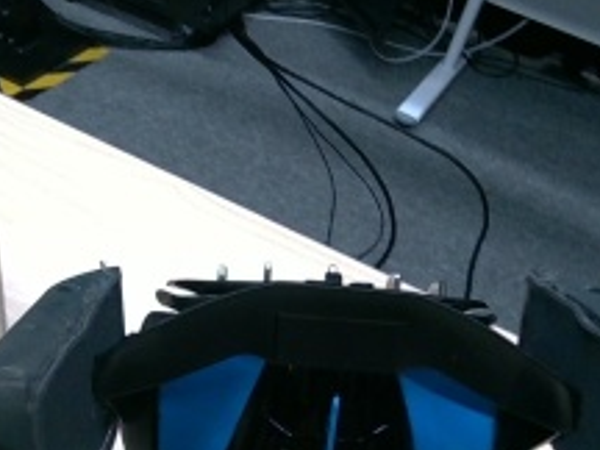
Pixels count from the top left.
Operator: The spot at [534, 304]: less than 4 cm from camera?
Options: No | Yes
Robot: No
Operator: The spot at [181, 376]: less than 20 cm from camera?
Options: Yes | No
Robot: Yes
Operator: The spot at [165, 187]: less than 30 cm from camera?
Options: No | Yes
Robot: No
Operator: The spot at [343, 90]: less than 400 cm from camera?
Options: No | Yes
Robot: Yes
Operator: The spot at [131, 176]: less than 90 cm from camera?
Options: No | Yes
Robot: Yes
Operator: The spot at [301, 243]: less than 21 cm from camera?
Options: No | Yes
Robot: No
